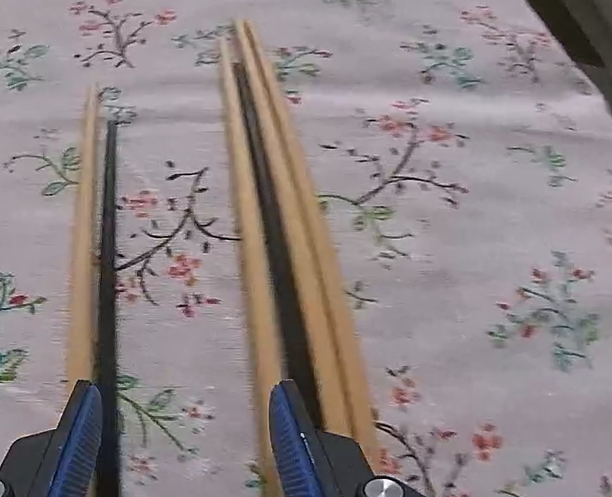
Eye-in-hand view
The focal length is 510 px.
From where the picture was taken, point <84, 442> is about 0.090 metres away.
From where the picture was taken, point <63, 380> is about 0.133 metres away.
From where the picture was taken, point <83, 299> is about 0.146 metres away.
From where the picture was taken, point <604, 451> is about 0.150 metres away.
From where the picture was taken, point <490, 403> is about 0.152 metres away.
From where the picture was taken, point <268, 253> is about 0.163 metres away.
